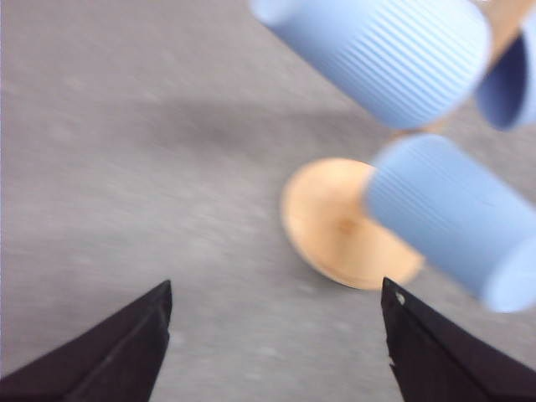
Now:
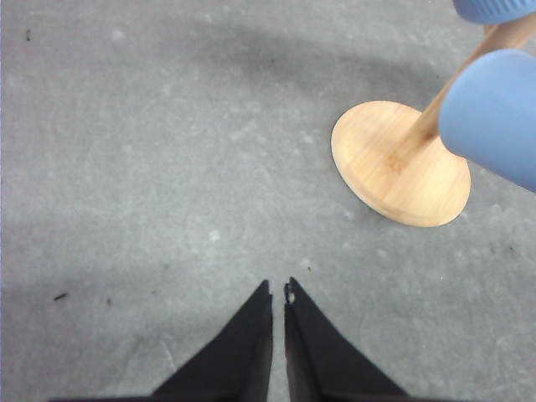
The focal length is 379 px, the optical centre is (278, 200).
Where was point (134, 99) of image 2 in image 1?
[80, 201]
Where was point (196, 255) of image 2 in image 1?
hidden
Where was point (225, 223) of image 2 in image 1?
[180, 322]
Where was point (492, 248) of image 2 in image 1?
[454, 299]
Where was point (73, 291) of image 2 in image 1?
out of view
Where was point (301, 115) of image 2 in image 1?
[252, 188]
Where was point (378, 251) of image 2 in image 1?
[339, 325]
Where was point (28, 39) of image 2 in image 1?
out of view
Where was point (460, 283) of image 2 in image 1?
hidden
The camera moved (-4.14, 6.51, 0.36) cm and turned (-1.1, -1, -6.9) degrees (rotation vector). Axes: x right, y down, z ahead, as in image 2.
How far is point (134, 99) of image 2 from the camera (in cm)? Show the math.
Match in image 1: (80, 201)
Lens distortion: small
Without the rotation = (80, 201) rotated by (1.1, 1, 6.9) degrees = (90, 171)
Disparity in y = 171 - 99 = 72 px
Pixels from centre = 171 - 200 = -29 px
Depth = (focal length × move down - pixels from centre × move ahead) / disparity = (379 × 6.51 - (-29) × 0.36) / 72 = (2467.29 - (-10.44)) / 72 = 2477.73 / 72 = 34.4 cm
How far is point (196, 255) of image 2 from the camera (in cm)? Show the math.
Match in image 1: hidden, so can't triangulate
Depth ≈ 28.8 cm
